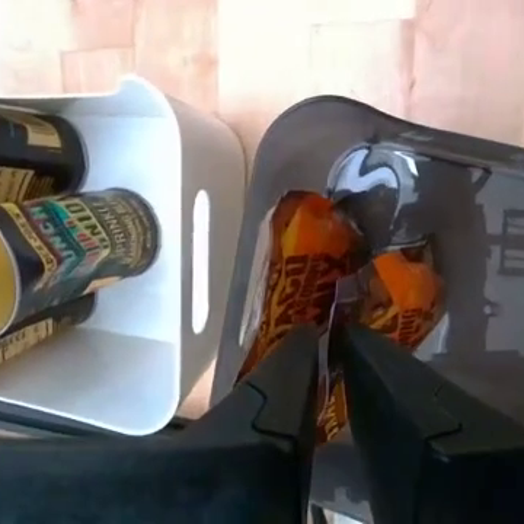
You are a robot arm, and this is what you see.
- the orange packet at 303,284 gripper-relative location: 5 mm to the left, then 3 mm up, then 33 mm forward
